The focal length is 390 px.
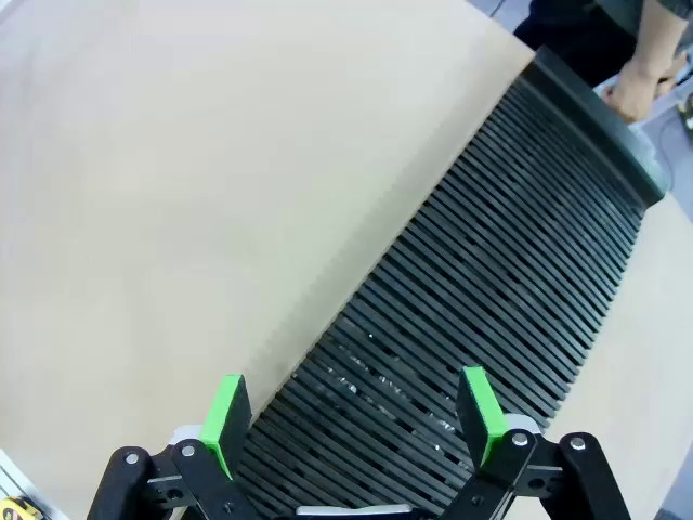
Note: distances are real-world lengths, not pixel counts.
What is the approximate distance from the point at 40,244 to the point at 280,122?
0.21 meters

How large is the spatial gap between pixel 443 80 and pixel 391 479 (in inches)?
12.19

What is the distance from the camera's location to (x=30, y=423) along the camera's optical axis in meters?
0.21

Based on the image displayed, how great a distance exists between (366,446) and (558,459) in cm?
16.5

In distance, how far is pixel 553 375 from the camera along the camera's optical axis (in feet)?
0.84

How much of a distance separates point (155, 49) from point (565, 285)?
0.38m

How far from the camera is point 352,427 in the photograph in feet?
0.76

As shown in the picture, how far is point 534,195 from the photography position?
27.3cm

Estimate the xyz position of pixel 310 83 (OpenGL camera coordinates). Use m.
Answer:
(-0.029, 0.143, -0.281)

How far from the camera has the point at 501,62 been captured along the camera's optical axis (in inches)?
12.46

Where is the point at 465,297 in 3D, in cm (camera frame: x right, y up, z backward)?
(7.8, -2.0, -25.3)

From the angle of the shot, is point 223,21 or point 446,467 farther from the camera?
point 223,21

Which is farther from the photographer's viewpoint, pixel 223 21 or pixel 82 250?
pixel 223 21

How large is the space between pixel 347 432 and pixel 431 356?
7.2 centimetres

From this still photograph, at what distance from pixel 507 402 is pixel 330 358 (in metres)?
0.13

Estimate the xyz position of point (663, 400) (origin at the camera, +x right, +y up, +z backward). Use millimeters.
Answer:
(322, -135, -289)

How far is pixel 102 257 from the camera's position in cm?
24.0

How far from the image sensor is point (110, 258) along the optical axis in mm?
241

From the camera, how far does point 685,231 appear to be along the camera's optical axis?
327mm

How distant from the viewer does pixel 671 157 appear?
1573mm
